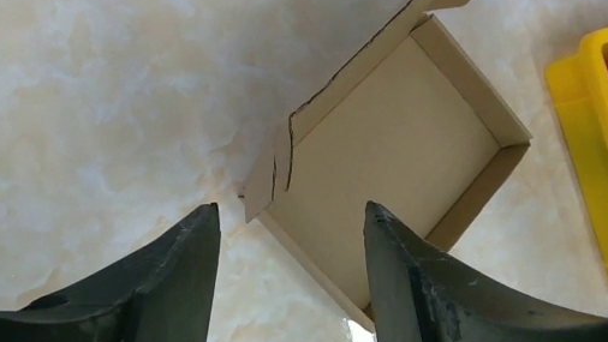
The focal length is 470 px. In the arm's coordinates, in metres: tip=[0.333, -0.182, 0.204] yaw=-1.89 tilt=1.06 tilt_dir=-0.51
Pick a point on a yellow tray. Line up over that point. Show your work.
Yellow tray: at (578, 79)
Going straight down, the gripper lands at: (210, 223)
Offset right in the picture ≈ 0.298 m
Offset up in the picture ≈ 0.118 m
Picture right, in the arm's axes = (cos(yaw), sin(yaw)) = (cos(-1.89), sin(-1.89)) = (-0.314, -0.949)
Picture up, in the arm's axes = (-sin(yaw), cos(yaw)) = (0.949, -0.314)
Move = offset right · picture right + offset up · picture up = 0.298 · (-0.314, -0.949) + 0.118 · (0.949, -0.314) = (0.018, -0.320) m
Goal = tip + move = (0.333, -0.182) + (0.018, -0.320) = (0.351, -0.502) m
Length of the move = √(0.018² + (-0.320)²) = 0.321 m
Lined up before moving (within 0.02 m)? 0.321 ≥ 0.02, so no
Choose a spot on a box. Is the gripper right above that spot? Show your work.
Box: at (407, 131)
Going straight down, the gripper lands at: (210, 223)
Offset right in the picture ≈ 0.157 m
Offset up in the picture ≈ 0.073 m
Picture right, in the arm's axes = (cos(yaw), sin(yaw)) = (cos(-1.89), sin(-1.89)) = (-0.314, -0.949)
Picture up, in the arm's axes = (-sin(yaw), cos(yaw)) = (0.949, -0.314)
Move = offset right · picture right + offset up · picture up = 0.157 · (-0.314, -0.949) + 0.073 · (0.949, -0.314) = (0.020, -0.172) m
Goal = tip + move = (0.333, -0.182) + (0.020, -0.172) = (0.353, -0.354) m
Length of the move = √(0.020² + (-0.172)²) = 0.173 m
Lined up (within 0.02 m)? 0.173 ≥ 0.02, so no
